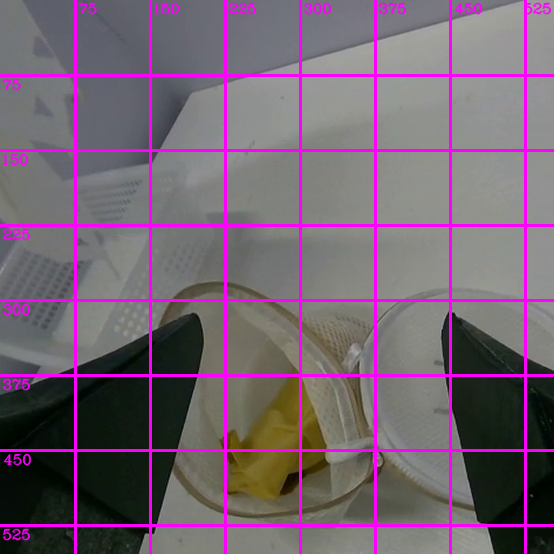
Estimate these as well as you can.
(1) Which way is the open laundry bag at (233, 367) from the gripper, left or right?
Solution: Left
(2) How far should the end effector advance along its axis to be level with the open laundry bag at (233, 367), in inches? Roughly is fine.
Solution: Roughly 5 inches
